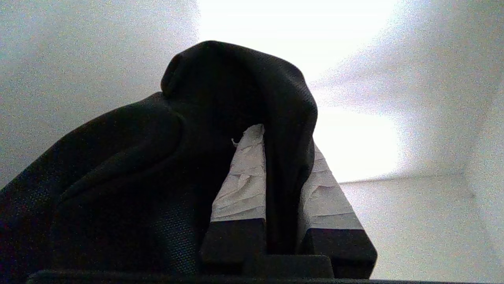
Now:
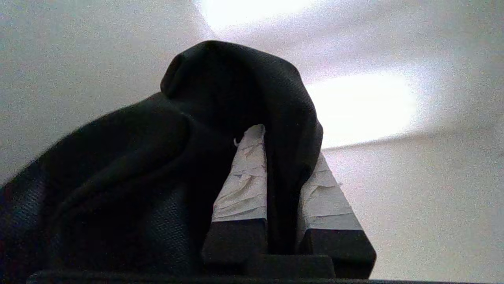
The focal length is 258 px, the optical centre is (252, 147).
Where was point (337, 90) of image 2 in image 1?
[332, 129]
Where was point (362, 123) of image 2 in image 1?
[354, 161]
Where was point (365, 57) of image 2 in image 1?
[354, 103]
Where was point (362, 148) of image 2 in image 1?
[356, 185]
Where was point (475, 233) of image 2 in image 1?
[455, 266]
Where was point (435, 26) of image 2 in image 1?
[405, 84]
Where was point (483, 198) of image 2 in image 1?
[461, 234]
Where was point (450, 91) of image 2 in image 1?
[426, 137]
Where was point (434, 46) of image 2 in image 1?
[407, 99]
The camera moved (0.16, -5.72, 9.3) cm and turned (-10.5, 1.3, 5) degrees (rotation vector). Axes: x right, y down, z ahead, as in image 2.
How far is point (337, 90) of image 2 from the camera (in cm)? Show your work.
Same point in image 1: (332, 129)
Lens distortion: small
Without the rotation = (332, 129) rotated by (10.5, -1.3, -5) degrees = (324, 74)
Parallax in y = 74 - 90 = -16 px
Pixels from centre = 74 - 147 = -73 px
Depth = (focal length * move down - pixels from centre * move ahead) / parallax = (258 * (-5.72) - (-73) * 9.3) / (-16) = (-1475.76 - (-678.9)) / (-16) = -796.86 / (-16) = 49.8 cm
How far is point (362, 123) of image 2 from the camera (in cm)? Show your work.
Same point in image 1: (354, 161)
Lens distortion: small
Without the rotation = (354, 161) rotated by (10.5, -1.3, -5) degrees = (347, 105)
Parallax in y = 105 - 123 = -18 px
Pixels from centre = 105 - 147 = -42 px
Depth = (focal length * move down - pixels from centre * move ahead) / parallax = (258 * (-5.72) - (-42) * 9.3) / (-18) = (-1475.76 - (-390.6)) / (-18) = -1085.16 / (-18) = 60.3 cm
